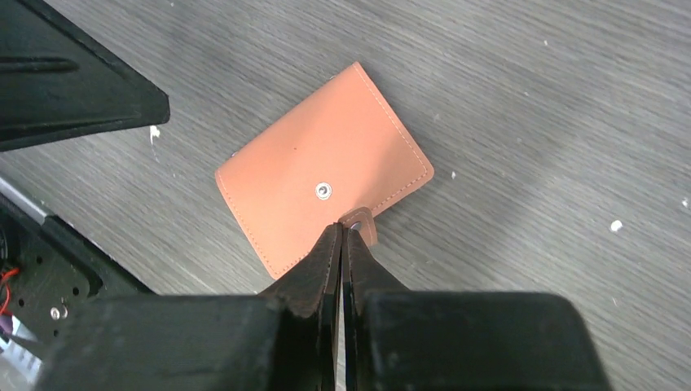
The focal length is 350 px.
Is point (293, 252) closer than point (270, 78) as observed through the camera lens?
Yes

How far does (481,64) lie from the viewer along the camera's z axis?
0.182 m

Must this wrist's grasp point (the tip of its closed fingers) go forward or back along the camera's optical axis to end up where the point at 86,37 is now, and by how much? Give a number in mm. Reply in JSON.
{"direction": "back", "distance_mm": 32}

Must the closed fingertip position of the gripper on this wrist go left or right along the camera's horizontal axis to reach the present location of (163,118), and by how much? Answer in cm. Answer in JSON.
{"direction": "left", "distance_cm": 7.3}

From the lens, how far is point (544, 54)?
0.570 ft

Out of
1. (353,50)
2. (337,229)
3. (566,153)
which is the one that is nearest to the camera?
(337,229)

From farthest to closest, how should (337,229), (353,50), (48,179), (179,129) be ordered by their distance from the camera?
(48,179), (179,129), (353,50), (337,229)

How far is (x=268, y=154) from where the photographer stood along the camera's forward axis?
0.629 ft

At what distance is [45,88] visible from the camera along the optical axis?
0.115 metres

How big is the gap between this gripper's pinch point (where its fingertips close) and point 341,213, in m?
0.032

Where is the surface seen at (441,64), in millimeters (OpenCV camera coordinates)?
(50, -70, 187)

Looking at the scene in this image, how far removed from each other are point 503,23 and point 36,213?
0.349 m

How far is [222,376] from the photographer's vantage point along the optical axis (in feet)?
0.095

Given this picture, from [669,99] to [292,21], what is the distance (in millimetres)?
196

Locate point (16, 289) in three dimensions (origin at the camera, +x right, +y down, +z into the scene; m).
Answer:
(-0.254, 0.071, 0.268)

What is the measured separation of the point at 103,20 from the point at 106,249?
16.2 centimetres

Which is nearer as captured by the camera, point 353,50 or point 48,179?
point 353,50

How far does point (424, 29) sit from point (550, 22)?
0.061m

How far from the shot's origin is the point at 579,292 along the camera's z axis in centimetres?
17.6

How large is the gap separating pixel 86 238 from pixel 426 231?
0.823ft

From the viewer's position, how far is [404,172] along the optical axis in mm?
171

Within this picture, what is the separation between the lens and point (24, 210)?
27.4 cm

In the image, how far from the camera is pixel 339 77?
0.184 meters

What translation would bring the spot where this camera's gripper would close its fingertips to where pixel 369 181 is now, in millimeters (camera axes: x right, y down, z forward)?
(14, -25, 26)

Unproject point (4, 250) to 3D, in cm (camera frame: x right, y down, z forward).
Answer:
(-25.4, 4.0, 25.9)

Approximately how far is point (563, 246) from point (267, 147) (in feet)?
0.531

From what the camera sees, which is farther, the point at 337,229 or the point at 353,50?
the point at 353,50
